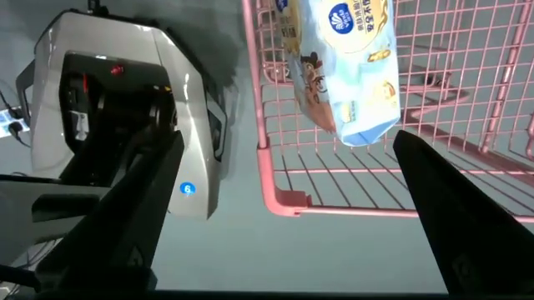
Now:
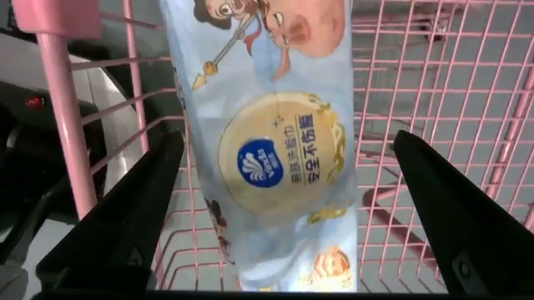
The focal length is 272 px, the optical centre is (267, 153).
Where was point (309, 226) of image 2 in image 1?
[368, 63]
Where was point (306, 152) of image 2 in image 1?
[365, 11]
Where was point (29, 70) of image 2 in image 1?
[109, 42]
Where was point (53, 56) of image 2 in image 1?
out of view
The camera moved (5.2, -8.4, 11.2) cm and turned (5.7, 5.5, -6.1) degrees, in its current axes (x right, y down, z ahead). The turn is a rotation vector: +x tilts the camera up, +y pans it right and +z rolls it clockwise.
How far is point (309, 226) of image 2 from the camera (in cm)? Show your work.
Same point in image 1: (368, 63)
Lens distortion: small
Without the rotation = (368, 63) rotated by (-5.7, -5.5, 6.1) degrees = (344, 104)
Disparity in y = 104 - 226 = -122 px
Pixels from centre = 104 - 153 = -49 px
Depth = (focal length · move down - pixels from centre · move ahead) / disparity = (272 · (-8.4) - (-49) · 11.2) / (-122) = (-2284.8 - (-548.8)) / (-122) = -1736 / (-122) = 14.2 cm
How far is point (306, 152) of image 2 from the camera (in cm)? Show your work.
Same point in image 1: (365, 11)
Lens distortion: small
Without the rotation = (365, 11) rotated by (-5.7, -5.5, 6.1) degrees = (345, 56)
Disparity in y = 56 - 152 = -96 px
Pixels from centre = 56 - 153 = -97 px
Depth = (focal length · move down - pixels from centre · move ahead) / disparity = (272 · (-8.4) - (-97) · 11.2) / (-96) = (-2284.8 - (-1086.4)) / (-96) = -1198.4 / (-96) = 12.5 cm
